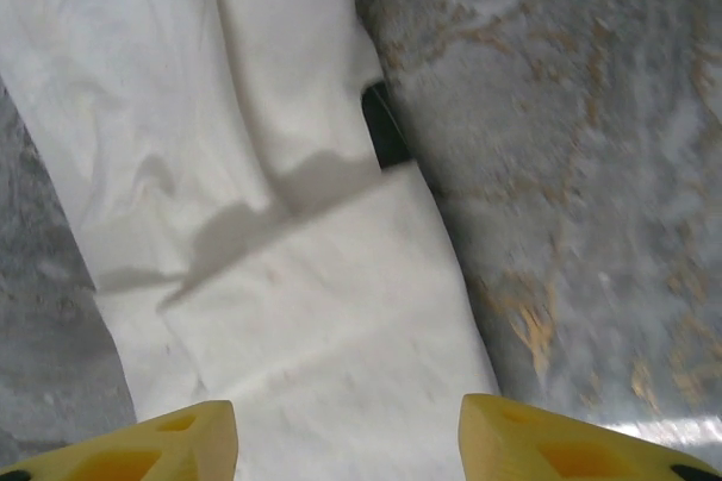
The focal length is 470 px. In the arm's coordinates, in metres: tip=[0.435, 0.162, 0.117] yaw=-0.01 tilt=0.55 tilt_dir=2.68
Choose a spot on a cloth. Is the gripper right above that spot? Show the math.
Cloth: pixel (278, 278)
Going straight down, the gripper lands at: (459, 296)
Error right in the image: about -0.063 m
Error up in the image: about 0.005 m
Image right, in the arm's axes = (cos(yaw), sin(yaw)) = (cos(-0.01), sin(-0.01)) = (1.000, -0.010)
Image up, in the arm's axes = (-sin(yaw), cos(yaw)) = (0.010, 1.000)
Move = error right * image right + error up * image up = -0.063 * (1.000, -0.010) + 0.005 * (0.010, 1.000) = (-0.063, 0.006) m
New position = tip + move = (0.435, 0.162) + (-0.063, 0.006) = (0.372, 0.168) m
Length of the move = sqrt((-0.063)^2 + 0.006^2) = 0.063 m
Lined up (within 0.02 m)? 0.063 >= 0.02, so no
